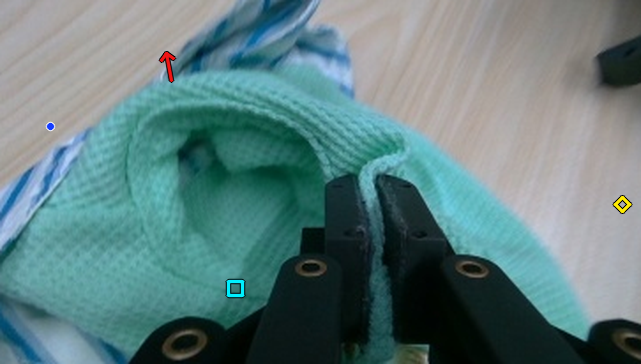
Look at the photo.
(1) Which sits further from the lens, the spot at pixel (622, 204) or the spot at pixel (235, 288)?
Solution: spot at pixel (622, 204)
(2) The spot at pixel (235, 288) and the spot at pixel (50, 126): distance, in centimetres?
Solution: 10.6
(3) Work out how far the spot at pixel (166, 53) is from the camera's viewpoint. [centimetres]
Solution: 16.5
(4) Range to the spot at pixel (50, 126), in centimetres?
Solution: 14.4
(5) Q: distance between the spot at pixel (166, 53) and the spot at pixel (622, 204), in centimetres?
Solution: 19.7
